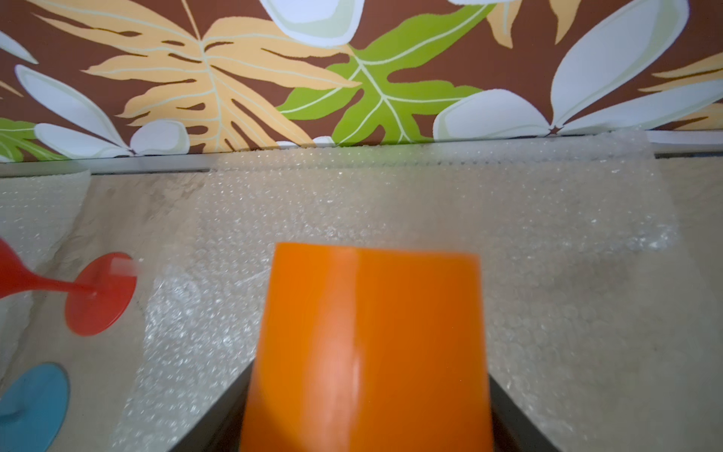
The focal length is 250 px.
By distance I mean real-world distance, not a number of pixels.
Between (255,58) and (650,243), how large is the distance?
336mm

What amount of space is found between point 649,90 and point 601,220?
10.9 centimetres

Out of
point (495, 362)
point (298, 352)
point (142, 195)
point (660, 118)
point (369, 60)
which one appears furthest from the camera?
point (142, 195)

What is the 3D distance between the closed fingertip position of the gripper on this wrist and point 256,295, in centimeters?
15.8

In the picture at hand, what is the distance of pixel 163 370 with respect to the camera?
0.213 metres

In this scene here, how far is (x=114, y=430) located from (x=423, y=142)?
0.365 m

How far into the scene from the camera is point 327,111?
25.1 cm

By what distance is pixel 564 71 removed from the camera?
0.198 m

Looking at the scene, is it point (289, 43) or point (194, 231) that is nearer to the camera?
point (289, 43)

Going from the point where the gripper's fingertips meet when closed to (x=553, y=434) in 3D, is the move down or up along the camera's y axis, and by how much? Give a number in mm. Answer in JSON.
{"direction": "down", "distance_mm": 72}

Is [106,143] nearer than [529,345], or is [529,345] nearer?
[529,345]

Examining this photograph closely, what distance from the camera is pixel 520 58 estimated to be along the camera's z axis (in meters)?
0.192

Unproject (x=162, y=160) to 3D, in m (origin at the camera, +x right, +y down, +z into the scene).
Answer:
(-0.253, -0.078, 0.326)

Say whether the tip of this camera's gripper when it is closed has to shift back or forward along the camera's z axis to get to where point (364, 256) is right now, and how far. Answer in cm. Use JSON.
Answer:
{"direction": "back", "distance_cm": 3.2}

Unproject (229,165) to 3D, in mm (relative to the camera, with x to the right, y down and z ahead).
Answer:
(-146, -63, 286)

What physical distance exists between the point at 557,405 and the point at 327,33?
11.27 inches

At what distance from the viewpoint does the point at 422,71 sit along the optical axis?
20.6 cm

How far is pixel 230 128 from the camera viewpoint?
0.285m

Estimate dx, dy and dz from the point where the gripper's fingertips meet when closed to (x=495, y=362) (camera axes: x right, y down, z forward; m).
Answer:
(0.095, 0.039, 0.083)

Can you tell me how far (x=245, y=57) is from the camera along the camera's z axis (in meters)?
0.209

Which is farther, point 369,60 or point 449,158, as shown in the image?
point 449,158

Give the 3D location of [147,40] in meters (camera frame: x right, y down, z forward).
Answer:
(-0.169, -0.137, 0.202)

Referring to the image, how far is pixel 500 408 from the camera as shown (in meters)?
0.064

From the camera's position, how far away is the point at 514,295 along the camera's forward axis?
19.2cm

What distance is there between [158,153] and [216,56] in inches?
7.81

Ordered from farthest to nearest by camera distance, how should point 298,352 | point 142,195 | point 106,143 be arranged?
point 106,143
point 142,195
point 298,352

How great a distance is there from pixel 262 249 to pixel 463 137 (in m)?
0.231
